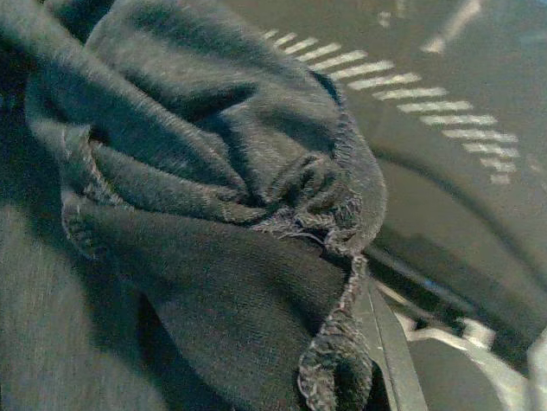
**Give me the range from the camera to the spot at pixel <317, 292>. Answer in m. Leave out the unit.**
0.07

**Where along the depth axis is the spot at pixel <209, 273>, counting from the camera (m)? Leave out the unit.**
0.07

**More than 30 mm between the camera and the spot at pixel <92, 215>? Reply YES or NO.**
YES

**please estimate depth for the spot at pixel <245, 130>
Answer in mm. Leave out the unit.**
84

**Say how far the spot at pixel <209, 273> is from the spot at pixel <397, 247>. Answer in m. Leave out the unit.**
0.26

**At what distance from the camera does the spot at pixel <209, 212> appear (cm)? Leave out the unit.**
8

